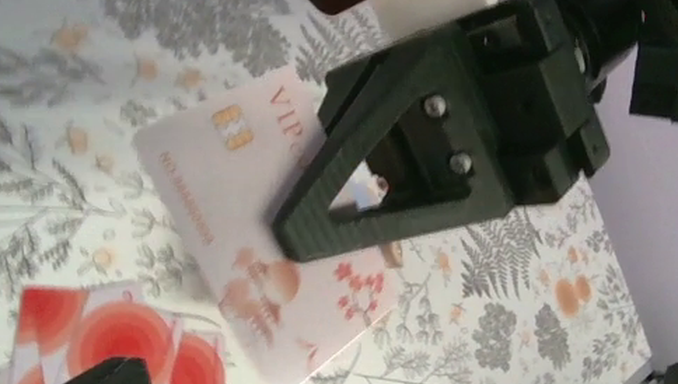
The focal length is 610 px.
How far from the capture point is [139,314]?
341 millimetres

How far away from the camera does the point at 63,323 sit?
0.32 metres

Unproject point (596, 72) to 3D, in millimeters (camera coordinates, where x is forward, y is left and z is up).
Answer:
(240, -107, 49)

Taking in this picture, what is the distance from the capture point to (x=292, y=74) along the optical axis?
0.623 feet

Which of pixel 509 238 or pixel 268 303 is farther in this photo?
pixel 509 238

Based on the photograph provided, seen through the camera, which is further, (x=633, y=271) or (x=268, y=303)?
(x=633, y=271)

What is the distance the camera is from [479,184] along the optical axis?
19.8 centimetres

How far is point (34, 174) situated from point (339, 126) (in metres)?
0.21

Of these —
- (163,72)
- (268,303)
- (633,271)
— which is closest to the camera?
(268,303)

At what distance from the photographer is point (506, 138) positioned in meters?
0.20

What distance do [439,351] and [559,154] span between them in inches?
12.55

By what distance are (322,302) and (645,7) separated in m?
0.17

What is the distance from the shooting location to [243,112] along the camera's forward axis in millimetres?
181

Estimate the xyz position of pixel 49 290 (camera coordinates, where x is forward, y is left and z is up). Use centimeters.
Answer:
(31.7, 14.2, -4.9)

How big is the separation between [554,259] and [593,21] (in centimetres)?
43.6

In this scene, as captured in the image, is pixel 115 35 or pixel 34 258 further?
pixel 115 35

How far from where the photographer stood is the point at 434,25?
0.22 meters

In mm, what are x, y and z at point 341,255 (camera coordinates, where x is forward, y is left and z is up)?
(191, -1, -20)

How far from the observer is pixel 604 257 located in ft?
2.31

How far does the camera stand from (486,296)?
53.8 centimetres

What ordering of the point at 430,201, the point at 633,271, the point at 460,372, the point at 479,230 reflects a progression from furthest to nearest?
the point at 633,271
the point at 479,230
the point at 460,372
the point at 430,201

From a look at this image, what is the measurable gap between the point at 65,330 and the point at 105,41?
172 mm

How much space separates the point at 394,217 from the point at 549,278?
0.47 meters
